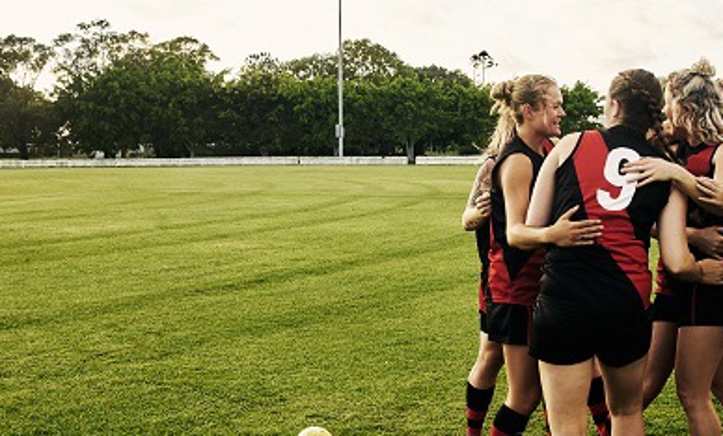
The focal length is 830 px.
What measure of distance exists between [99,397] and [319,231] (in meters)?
11.5

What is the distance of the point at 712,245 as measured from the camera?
4006 millimetres

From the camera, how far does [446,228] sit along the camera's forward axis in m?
18.5

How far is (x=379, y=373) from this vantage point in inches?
282

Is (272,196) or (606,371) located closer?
(606,371)

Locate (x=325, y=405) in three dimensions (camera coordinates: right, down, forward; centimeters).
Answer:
(-27, 143, 634)

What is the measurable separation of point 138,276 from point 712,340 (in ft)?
32.1

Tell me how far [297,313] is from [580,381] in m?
6.21

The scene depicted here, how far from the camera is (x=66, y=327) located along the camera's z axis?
9.26m

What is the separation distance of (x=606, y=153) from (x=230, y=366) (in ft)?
15.5

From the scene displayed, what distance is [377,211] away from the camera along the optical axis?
22871mm

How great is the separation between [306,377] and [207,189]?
2684 centimetres

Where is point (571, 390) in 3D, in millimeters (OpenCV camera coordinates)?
(961, 791, 3710)

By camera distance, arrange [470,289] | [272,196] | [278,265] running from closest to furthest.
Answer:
[470,289] → [278,265] → [272,196]

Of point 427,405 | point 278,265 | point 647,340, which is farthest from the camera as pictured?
point 278,265

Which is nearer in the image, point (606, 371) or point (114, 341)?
point (606, 371)

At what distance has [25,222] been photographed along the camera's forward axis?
20275 millimetres

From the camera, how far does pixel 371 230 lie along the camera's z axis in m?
18.3

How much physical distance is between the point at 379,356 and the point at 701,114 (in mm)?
4431

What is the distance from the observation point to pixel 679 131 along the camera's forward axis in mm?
4123

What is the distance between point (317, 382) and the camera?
6.94 metres

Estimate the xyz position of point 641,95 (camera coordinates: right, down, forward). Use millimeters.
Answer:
(1297, -564, 3749)

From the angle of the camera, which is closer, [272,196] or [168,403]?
[168,403]
